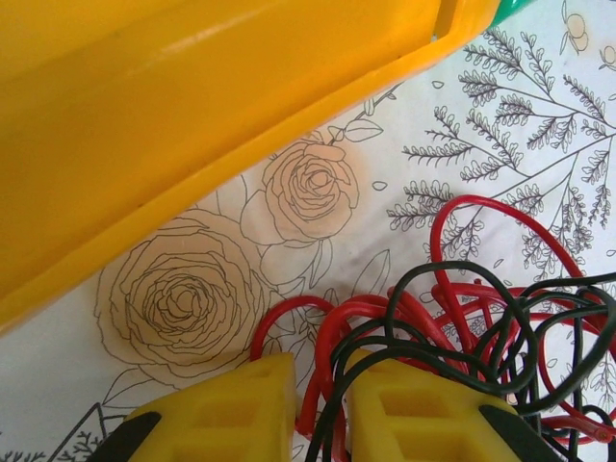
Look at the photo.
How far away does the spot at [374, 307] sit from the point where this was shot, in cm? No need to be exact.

9 cm, roughly.

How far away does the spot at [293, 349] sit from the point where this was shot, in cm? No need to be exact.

10 cm, roughly.

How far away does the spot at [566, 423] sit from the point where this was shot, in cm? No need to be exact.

11 cm, roughly.

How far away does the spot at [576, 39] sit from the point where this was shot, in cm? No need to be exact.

14 cm, roughly.

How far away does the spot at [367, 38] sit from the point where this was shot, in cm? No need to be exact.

6 cm, roughly.

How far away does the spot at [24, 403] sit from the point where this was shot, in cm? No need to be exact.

8 cm, roughly.

